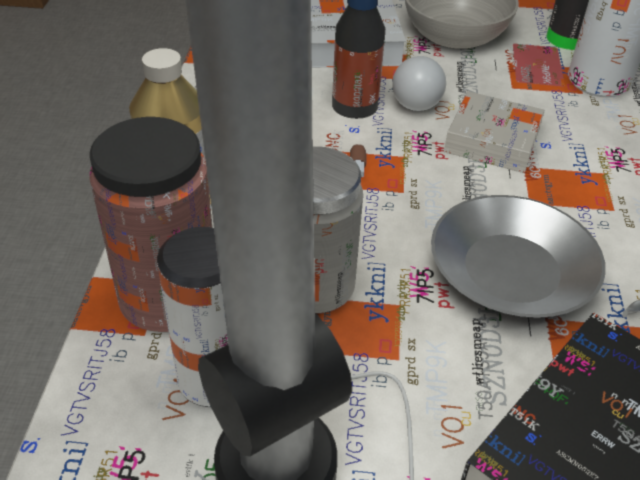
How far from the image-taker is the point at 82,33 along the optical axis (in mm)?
2190

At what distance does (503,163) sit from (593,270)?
0.16m

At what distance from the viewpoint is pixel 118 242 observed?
1.740 ft

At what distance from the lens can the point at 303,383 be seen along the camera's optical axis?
0.41 m

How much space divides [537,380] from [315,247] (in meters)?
0.18

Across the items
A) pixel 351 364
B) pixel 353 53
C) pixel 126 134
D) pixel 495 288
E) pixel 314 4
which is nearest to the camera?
pixel 126 134

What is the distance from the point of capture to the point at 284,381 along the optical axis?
399mm

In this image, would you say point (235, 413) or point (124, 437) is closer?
point (235, 413)

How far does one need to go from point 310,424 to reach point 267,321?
0.11m

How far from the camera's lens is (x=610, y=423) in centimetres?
51.9

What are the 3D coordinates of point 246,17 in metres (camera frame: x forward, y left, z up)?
(0.266, 0.025, 0.077)

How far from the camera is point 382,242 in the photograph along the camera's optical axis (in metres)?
0.68

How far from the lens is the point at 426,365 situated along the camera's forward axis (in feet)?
1.91

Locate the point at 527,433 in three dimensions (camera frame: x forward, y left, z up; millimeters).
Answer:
(511, -138, -129)

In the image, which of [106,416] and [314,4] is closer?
[106,416]

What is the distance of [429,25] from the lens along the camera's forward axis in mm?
877

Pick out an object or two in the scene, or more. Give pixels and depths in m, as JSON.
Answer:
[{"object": "jar", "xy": [146, 205], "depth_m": 0.501}, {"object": "plug", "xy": [359, 156], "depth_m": 0.743}]

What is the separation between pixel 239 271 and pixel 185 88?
315 mm
